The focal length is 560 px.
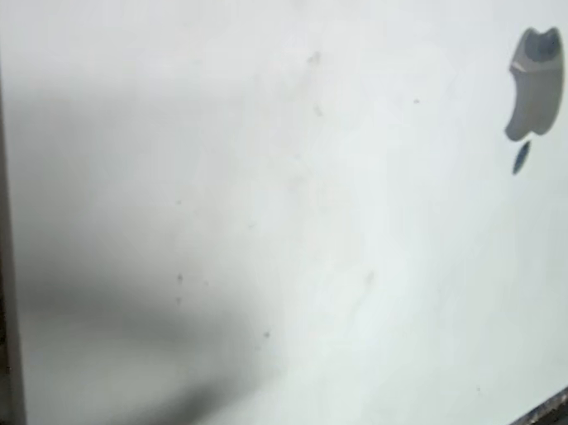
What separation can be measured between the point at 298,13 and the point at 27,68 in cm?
5.5

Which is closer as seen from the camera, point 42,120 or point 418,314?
point 42,120

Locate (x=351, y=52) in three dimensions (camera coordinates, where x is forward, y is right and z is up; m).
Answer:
(0.123, 0.013, 0.032)

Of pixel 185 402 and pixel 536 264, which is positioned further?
pixel 536 264

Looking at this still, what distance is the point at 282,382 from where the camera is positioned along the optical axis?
5.25 inches

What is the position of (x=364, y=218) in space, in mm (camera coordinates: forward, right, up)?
(139, 17, -1)

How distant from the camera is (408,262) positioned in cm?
15.6

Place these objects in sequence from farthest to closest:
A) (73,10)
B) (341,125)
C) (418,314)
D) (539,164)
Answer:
1. (539,164)
2. (418,314)
3. (341,125)
4. (73,10)

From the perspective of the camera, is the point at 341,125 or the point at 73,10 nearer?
the point at 73,10

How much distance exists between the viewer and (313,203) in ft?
0.41

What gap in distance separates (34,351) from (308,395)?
0.237ft

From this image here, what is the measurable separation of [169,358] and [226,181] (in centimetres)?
3.5

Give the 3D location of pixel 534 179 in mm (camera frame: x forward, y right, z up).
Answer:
(194, 71, 10)

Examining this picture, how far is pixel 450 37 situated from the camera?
0.481ft

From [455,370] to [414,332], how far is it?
2.9cm

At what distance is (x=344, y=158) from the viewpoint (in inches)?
5.08

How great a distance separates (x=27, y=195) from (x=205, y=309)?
0.04m

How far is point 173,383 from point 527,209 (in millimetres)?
129

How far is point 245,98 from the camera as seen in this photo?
106mm

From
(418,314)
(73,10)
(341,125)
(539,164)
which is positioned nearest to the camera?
(73,10)

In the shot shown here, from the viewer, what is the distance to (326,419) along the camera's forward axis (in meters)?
0.15

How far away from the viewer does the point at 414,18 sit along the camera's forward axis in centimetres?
13.6

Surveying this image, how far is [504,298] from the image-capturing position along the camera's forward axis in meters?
0.20
